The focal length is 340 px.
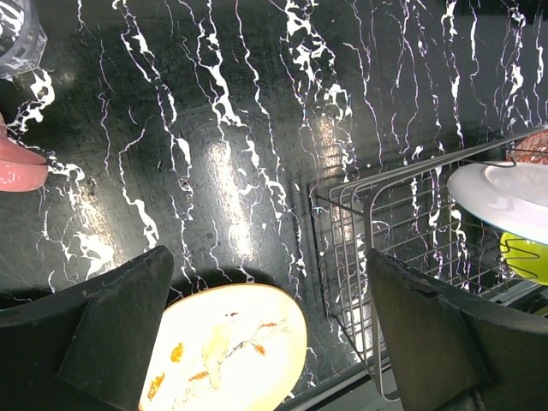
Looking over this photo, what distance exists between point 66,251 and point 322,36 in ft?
1.117

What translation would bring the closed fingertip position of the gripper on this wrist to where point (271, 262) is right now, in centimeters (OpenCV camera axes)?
(-0.3, 4.5, 25.0)

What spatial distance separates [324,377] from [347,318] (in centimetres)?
9.4

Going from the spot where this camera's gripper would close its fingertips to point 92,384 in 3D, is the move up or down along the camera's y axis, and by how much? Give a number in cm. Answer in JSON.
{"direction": "down", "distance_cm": 2.4}

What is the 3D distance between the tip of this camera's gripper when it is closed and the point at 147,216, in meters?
0.223

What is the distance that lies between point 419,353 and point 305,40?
0.341 m

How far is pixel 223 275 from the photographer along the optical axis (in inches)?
14.94

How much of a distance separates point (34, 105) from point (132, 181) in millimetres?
98

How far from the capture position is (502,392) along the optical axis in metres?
0.065

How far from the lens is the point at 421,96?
43.1 centimetres

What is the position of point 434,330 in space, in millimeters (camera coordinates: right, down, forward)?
(42, 32, 87)

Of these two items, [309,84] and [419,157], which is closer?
[309,84]

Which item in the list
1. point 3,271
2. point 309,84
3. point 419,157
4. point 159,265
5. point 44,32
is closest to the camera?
point 159,265

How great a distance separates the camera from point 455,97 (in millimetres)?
454

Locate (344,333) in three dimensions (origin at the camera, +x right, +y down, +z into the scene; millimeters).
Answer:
(96, 173, 461)

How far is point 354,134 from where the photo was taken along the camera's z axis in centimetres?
40.5

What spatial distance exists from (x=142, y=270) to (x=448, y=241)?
50.9 cm

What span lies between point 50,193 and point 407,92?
1.349 ft

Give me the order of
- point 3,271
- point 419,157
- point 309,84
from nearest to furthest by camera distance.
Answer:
point 3,271
point 309,84
point 419,157

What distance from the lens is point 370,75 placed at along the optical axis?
0.395 metres

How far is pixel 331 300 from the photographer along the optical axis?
449mm

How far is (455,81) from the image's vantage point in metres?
0.448

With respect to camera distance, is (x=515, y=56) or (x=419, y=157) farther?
(x=515, y=56)

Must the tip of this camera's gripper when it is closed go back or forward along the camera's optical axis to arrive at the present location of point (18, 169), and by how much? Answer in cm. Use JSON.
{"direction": "forward", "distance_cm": 4.7}

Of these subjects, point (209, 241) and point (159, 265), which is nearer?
point (159, 265)

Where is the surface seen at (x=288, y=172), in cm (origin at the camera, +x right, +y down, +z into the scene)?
(1.5, -4.1, 38.1)

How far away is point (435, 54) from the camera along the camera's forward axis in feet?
1.393
